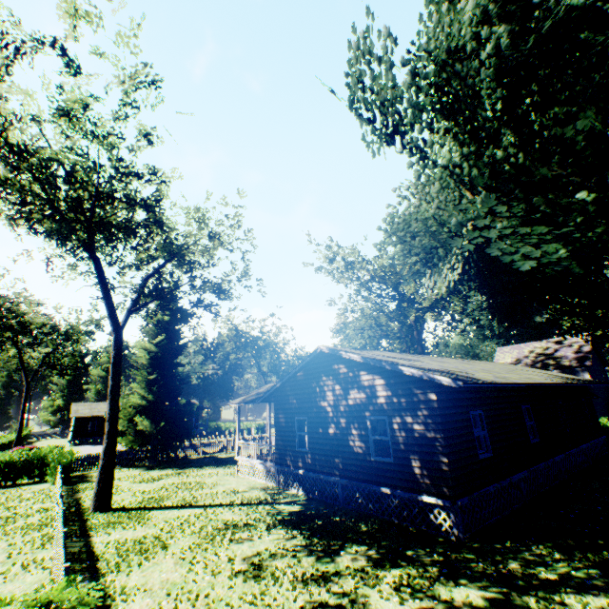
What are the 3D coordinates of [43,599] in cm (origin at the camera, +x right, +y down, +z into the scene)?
(-354, 401, 413)

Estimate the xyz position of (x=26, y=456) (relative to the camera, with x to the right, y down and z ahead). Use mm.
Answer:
(-19681, 10732, 21531)

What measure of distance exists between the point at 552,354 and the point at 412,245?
37916 millimetres

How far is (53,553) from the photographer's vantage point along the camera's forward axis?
29.7 ft

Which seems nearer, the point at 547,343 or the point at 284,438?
the point at 284,438

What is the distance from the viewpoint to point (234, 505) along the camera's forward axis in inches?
529

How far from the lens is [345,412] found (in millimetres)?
13242

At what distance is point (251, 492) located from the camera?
1563 centimetres

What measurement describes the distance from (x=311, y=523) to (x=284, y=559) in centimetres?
258

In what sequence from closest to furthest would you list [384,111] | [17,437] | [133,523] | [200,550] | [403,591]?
[403,591]
[200,550]
[384,111]
[133,523]
[17,437]

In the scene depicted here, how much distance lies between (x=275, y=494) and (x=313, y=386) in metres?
5.60

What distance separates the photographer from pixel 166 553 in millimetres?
9188

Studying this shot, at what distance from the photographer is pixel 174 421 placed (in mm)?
26469

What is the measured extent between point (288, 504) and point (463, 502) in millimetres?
7375

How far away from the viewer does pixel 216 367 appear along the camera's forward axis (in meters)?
71.0

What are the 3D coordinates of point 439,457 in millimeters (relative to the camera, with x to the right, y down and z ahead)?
(4315, 4894, 9758)

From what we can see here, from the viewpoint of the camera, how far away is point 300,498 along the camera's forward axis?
1420 centimetres

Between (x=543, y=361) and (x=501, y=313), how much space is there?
2857 cm

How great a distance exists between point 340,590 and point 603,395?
4759 cm

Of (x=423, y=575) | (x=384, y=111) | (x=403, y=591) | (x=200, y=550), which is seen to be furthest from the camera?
(x=384, y=111)

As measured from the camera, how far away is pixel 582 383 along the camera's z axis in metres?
16.6

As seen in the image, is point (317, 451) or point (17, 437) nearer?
point (317, 451)

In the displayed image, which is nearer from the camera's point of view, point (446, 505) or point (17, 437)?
point (446, 505)
